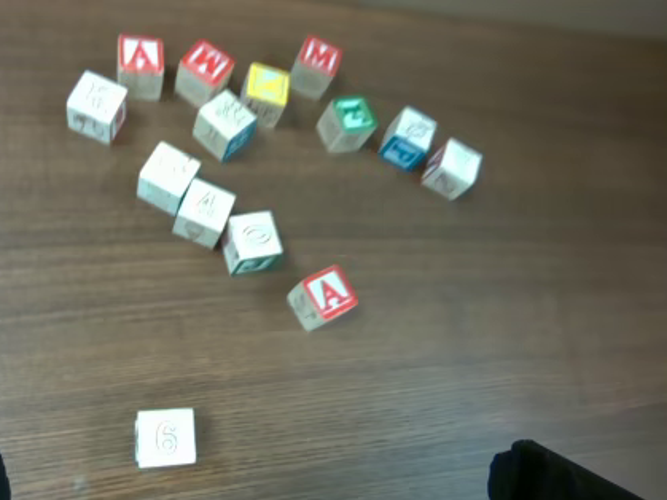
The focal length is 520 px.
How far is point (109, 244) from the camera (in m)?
0.34
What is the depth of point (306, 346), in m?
0.35
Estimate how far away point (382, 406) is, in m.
0.35
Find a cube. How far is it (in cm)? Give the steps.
Position in the image: (169, 169)
Opposite edges: (151, 204), (180, 151)
Apparent size = √((180 − 151)² + (204 − 151)²) = 60 px
True size ≈ 4.0 cm
Distance from the camera = focal length × true size ÷ apparent size = 520 × 4.0 ÷ 60 = 34.7 cm
